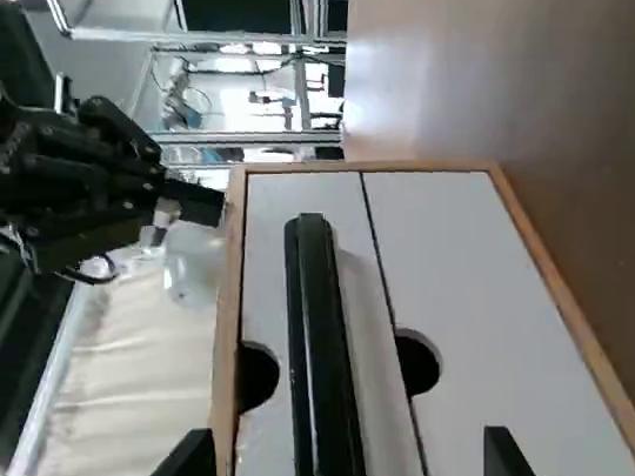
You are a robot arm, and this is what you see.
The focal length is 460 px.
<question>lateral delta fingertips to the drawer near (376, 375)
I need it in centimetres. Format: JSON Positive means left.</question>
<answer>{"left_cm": -0.8}</answer>
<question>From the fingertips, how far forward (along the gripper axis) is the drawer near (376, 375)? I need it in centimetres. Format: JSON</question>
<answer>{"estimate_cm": 7.3}</answer>
